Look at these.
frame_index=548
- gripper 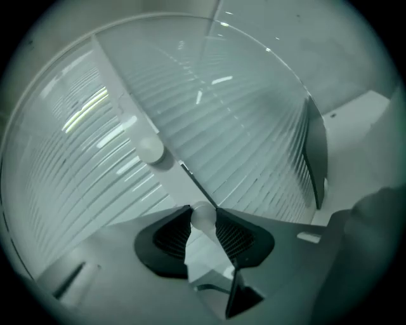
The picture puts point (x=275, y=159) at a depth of 17 cm.
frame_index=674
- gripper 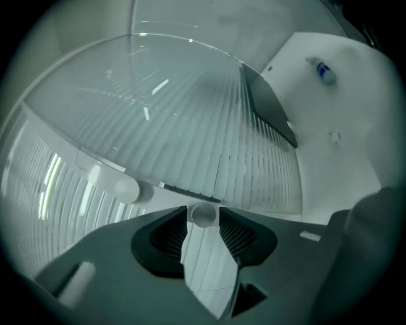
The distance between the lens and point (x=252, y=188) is 17 cm.
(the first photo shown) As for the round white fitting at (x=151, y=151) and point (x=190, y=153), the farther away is point (x=190, y=153).
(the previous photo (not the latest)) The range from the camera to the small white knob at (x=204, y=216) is 10 cm.
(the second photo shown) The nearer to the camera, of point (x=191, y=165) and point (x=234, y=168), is point (x=191, y=165).
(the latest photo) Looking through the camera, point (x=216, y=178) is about 15 cm away.
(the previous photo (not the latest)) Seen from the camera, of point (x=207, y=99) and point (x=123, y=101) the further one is point (x=207, y=99).
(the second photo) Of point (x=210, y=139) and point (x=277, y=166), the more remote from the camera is point (x=277, y=166).
